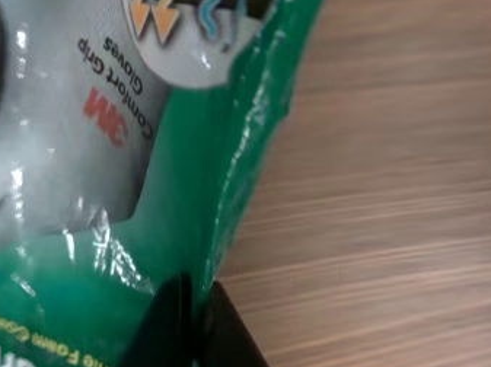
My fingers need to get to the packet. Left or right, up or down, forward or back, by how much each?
The packet is 35 millimetres to the left, 46 millimetres up and 73 millimetres forward.
